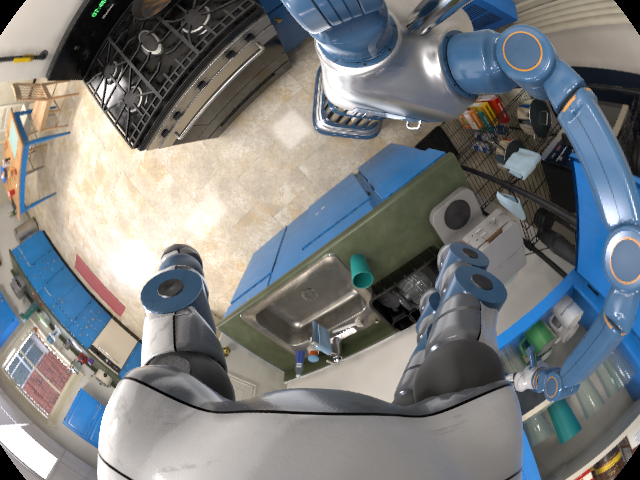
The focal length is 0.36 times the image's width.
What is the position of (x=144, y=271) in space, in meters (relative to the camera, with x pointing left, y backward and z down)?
(2.079, -2.138, 0.373)

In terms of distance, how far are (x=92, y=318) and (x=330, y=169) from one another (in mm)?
4130

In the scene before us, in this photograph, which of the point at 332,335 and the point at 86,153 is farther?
the point at 86,153

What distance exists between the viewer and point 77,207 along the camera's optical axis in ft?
5.706

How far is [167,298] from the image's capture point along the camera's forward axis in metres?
0.066

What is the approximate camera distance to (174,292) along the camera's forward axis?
2.71 inches

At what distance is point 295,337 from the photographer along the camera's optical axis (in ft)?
4.133

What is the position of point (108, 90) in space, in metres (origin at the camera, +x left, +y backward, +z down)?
(0.982, -0.564, -0.694)

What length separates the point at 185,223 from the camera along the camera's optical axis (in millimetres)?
1860

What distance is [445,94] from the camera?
13.78 inches

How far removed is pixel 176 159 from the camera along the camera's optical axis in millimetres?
1589

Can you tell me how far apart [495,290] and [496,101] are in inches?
68.13

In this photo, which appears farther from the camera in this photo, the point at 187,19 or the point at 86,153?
the point at 86,153

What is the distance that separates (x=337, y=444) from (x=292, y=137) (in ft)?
5.645

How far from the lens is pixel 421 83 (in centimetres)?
34.7

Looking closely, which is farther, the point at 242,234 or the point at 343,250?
the point at 242,234

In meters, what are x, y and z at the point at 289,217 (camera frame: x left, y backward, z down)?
(0.247, -1.836, -0.182)

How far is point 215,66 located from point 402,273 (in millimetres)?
1143

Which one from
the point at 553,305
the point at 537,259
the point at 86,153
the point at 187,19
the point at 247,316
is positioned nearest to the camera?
the point at 553,305

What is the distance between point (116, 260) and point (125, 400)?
328.2 centimetres

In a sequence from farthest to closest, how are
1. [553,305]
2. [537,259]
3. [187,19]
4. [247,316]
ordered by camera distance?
1. [247,316]
2. [537,259]
3. [187,19]
4. [553,305]

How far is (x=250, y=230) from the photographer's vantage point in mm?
1891

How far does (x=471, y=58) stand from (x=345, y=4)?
25.4cm
